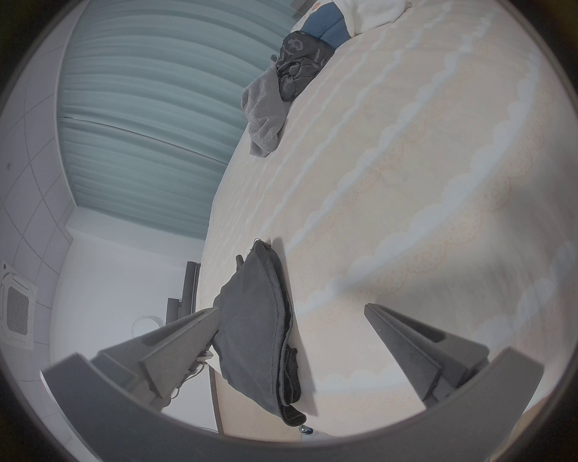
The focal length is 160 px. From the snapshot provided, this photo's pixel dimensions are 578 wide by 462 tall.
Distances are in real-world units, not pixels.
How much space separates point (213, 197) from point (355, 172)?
2.15 meters

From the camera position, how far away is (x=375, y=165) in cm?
11.8

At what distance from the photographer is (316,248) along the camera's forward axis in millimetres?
157

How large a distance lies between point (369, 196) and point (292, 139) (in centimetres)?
21.5

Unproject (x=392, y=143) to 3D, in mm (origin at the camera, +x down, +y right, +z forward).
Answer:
(-74, 87, 106)

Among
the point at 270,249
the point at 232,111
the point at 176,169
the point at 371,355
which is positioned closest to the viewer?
the point at 371,355

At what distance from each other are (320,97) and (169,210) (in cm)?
250.2

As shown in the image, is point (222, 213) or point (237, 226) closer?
point (237, 226)

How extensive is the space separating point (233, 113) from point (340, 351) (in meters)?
1.71

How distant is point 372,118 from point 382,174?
0.230ft

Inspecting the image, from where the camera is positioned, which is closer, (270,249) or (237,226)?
(270,249)

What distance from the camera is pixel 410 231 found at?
0.283 ft

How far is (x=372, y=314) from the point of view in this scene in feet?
0.26

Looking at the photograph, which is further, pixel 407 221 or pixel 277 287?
pixel 277 287

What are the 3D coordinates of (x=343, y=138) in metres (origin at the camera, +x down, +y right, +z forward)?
(-0.105, 0.063, 0.156)

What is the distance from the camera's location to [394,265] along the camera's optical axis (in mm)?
90

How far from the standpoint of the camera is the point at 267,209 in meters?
0.28

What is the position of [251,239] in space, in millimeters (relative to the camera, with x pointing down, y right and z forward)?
(17, -75, 312)

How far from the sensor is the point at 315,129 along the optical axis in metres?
0.21

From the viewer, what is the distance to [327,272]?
13.8 cm

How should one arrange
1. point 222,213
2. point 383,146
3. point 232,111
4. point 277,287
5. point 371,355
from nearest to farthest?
point 371,355 < point 383,146 < point 277,287 < point 222,213 < point 232,111

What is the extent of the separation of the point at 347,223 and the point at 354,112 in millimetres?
137

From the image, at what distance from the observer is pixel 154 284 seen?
6.201 ft
